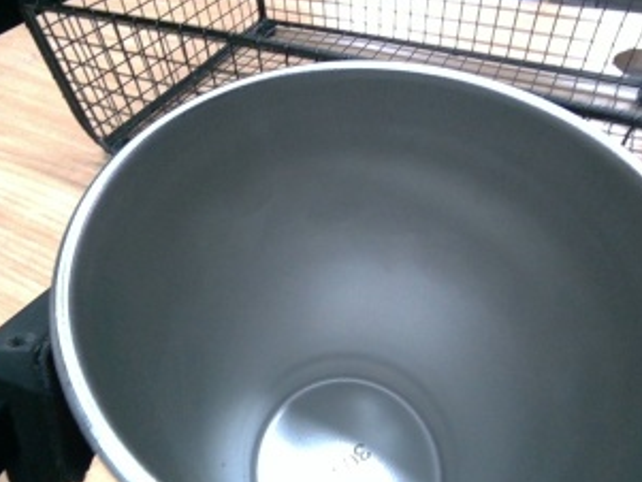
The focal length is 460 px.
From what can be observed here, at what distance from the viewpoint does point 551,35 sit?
0.366m

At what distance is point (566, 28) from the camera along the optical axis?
1.234 feet

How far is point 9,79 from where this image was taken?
1.288ft

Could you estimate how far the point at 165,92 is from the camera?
1.092 ft

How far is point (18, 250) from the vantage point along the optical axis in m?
0.259

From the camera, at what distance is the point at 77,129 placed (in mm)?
336

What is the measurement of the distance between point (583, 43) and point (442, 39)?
0.107 meters

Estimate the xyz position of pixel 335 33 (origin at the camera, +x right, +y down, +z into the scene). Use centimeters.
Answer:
(1.3, -17.6, 38.9)

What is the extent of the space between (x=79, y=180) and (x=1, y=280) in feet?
0.263

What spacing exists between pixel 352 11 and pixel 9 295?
0.362 metres

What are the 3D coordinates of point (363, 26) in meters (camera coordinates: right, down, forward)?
(0.038, -0.189, 0.405)

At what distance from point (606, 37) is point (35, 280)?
1.426 ft

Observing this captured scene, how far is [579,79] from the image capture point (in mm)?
321

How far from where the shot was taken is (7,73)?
0.401m

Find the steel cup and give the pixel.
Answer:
[391, 288]
